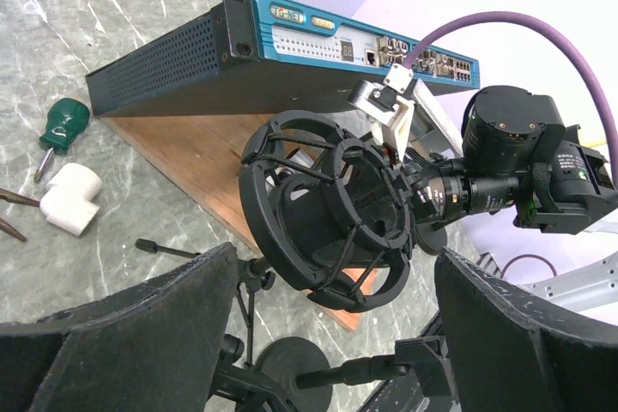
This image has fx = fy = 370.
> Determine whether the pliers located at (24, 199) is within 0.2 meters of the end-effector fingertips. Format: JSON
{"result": false}
